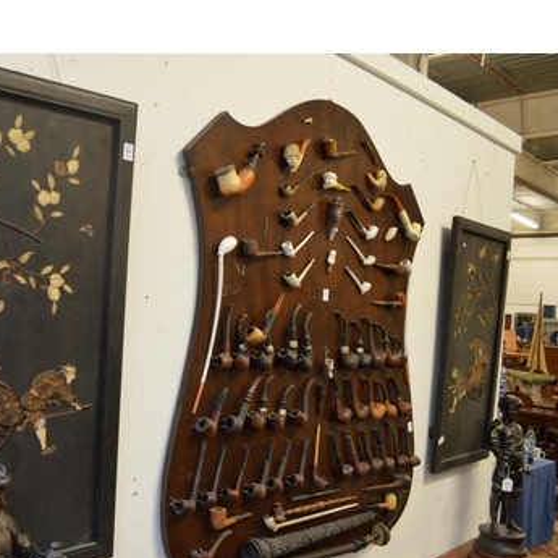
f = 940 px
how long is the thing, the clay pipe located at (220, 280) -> 0.38 m
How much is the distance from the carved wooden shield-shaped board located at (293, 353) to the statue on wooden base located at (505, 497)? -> 1.00 m
